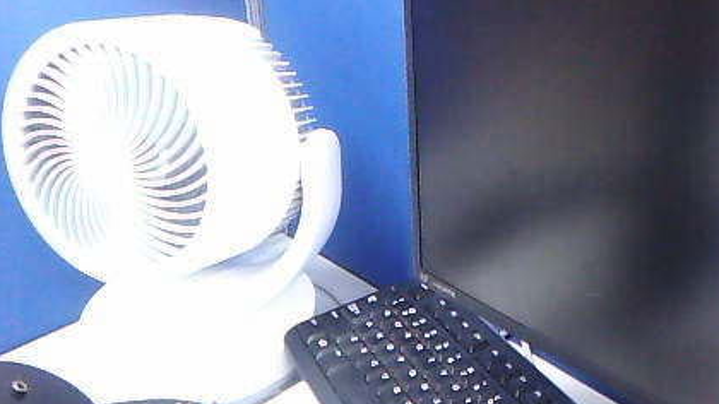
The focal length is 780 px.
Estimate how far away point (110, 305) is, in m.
0.686
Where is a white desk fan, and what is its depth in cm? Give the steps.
Position in the image: (166, 158)
Opposite edges: (171, 16), (171, 394)
Span in the image = 394 − 16 = 378 px
Real span ≈ 29.7 cm
Depth = focal length × real span / span in the image = 780 × 29.7 / 378 = 61.3 cm
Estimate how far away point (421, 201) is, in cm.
49.7
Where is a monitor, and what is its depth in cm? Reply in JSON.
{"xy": [711, 72], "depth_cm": 32.1}
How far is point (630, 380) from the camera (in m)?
0.428
